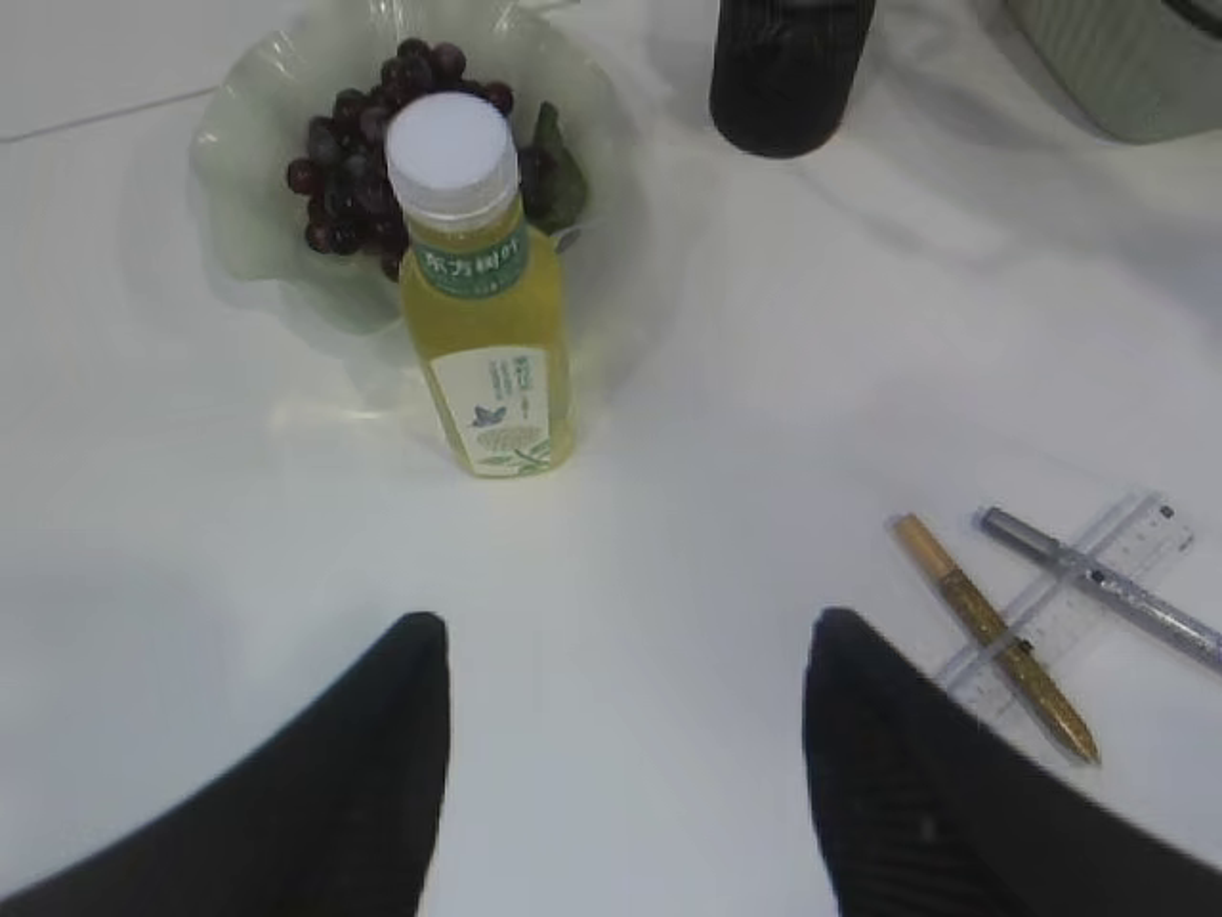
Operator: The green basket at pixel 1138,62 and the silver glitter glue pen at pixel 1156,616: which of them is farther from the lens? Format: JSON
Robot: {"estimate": "green basket"}
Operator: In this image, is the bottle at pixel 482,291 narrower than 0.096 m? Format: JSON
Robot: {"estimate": true}
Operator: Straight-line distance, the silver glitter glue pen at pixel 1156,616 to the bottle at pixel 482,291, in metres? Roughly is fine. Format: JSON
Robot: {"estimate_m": 0.33}
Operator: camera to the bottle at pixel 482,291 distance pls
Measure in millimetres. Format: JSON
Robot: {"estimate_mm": 329}
